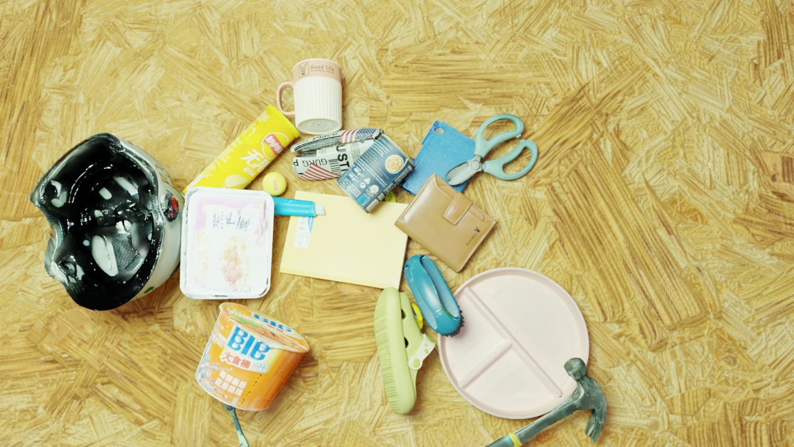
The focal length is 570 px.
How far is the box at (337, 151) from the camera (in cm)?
97.0
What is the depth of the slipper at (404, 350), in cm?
87.6
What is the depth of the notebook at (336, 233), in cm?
94.2
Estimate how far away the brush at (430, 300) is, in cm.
87.3
